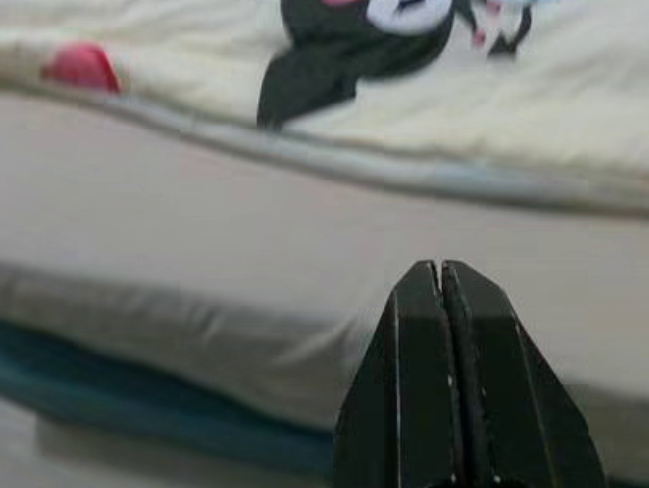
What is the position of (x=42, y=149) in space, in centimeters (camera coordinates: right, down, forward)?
(-21.0, -7.1, 50.5)

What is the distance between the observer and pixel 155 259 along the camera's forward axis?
0.457 metres

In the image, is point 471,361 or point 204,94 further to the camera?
point 204,94

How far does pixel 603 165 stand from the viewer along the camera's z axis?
40.7 cm

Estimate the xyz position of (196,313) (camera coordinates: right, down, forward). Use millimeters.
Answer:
(-85, 47, 452)

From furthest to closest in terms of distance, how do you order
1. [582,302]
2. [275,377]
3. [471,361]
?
[275,377], [582,302], [471,361]

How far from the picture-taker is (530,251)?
1.384 feet

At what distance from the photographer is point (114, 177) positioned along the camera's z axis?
1.591ft

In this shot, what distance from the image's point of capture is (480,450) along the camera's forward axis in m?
0.069

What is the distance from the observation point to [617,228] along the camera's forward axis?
1.378 ft

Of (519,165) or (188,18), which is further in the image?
(188,18)

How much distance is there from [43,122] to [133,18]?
0.344ft

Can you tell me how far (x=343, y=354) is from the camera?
433mm

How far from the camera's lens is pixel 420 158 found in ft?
1.438

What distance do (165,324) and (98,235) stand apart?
0.078 metres

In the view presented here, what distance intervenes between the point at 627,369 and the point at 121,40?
41.8 cm

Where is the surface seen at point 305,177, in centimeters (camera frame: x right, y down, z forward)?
(-1.3, -4.6, 46.3)

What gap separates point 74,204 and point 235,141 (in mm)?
123

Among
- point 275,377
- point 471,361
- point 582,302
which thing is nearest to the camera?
point 471,361

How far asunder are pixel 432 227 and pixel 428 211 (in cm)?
1.2

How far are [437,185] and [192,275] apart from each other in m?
0.175

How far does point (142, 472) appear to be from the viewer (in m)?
0.855

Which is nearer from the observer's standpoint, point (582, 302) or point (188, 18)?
point (582, 302)
